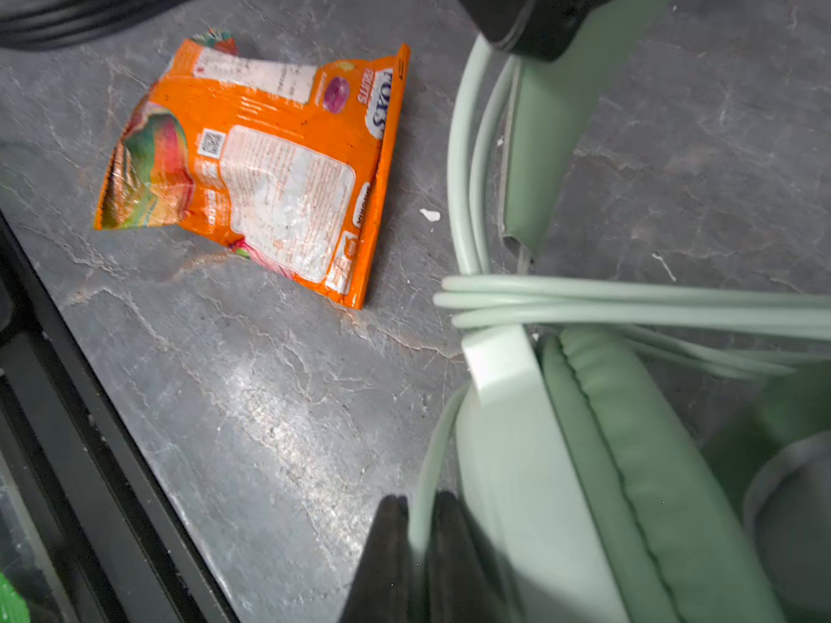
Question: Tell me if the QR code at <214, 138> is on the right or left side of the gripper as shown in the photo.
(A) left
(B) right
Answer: A

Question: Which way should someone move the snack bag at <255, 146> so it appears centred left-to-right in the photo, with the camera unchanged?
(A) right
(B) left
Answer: A

